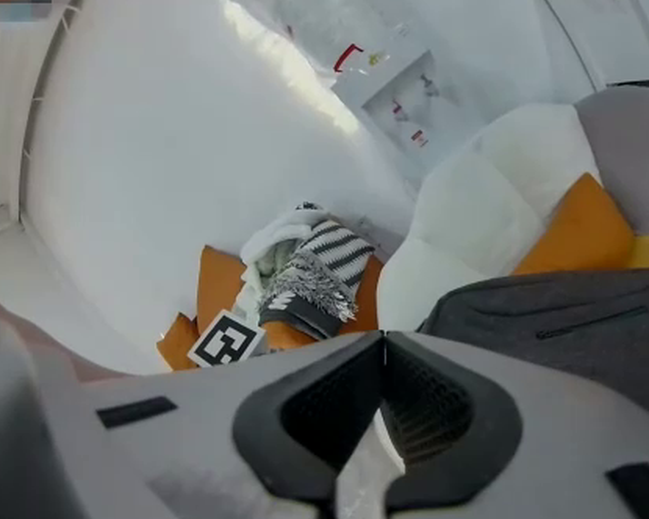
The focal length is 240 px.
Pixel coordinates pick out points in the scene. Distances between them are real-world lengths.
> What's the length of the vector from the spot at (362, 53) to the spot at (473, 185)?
43.6 cm.
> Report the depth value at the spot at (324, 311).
53.1 cm.
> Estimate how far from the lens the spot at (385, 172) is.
87.9 cm.
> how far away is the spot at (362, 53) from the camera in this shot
45.6 cm.
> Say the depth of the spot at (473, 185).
40.1 cm.
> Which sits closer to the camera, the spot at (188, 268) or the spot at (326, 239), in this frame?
The spot at (326, 239).
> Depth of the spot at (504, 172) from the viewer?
36.5 cm.
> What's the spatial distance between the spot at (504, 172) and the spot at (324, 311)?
48.5 cm.
